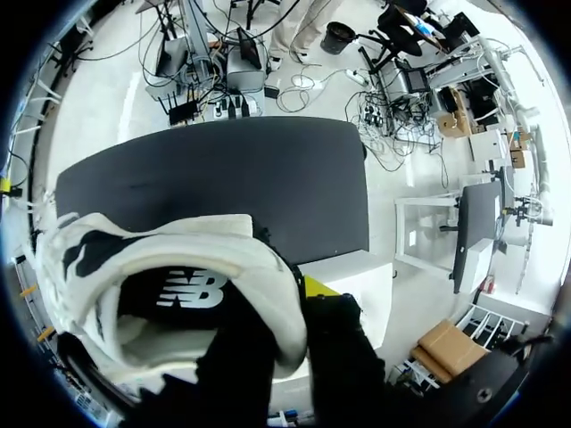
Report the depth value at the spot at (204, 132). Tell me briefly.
Depth: 0.42 metres.

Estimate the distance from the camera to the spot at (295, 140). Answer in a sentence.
It's about 0.47 metres away.

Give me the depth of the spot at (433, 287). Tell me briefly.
Somewhere near 1.75 metres.

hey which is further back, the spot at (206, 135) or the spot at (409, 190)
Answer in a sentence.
The more distant is the spot at (409, 190).

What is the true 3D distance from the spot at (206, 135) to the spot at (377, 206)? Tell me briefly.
Roughly 1.40 metres in a straight line.

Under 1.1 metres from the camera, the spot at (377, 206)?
No.

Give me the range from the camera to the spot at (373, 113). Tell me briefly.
Maybe 1.34 metres.

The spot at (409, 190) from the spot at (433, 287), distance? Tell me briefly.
About 1.42 metres, straight-line.

